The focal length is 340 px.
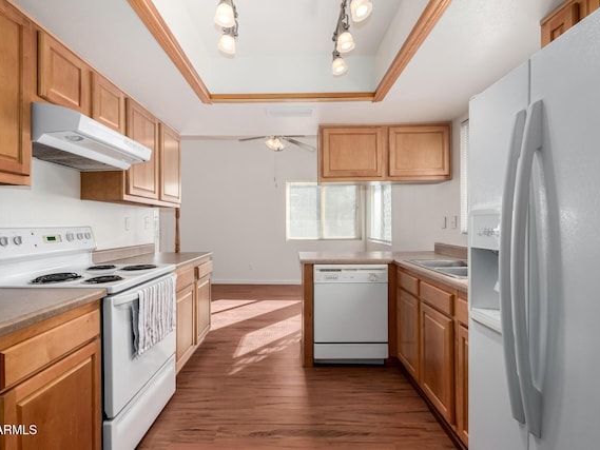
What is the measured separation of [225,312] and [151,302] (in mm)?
2841

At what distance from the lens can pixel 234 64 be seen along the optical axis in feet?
9.26

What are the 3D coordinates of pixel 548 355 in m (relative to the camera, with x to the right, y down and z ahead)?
(0.60, 0.32, 0.83)

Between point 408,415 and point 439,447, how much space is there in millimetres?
317

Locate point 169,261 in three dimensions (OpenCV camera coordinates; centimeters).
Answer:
(-102, 29, 267)

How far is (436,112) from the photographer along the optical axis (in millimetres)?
3012

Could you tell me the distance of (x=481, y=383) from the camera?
1.19 meters

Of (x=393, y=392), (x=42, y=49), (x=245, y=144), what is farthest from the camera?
(x=245, y=144)

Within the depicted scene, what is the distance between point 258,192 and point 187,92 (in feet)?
13.6

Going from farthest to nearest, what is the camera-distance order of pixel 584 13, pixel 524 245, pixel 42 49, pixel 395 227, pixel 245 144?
pixel 245 144 → pixel 395 227 → pixel 42 49 → pixel 584 13 → pixel 524 245

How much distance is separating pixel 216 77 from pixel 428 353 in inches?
103

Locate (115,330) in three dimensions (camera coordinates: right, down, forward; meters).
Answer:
(-0.86, 0.49, 1.59)

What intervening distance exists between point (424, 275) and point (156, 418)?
6.32ft

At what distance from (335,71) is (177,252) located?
243 cm

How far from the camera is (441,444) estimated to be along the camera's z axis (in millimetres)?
1896

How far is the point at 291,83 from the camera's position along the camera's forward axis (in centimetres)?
282

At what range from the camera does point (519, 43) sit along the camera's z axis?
1827 mm

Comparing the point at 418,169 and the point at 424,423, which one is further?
the point at 418,169

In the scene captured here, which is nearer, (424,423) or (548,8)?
(548,8)

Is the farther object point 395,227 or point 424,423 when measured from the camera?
point 395,227

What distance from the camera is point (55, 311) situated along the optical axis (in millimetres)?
1216

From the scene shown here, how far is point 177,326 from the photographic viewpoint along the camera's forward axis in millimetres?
2555

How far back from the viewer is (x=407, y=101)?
273cm
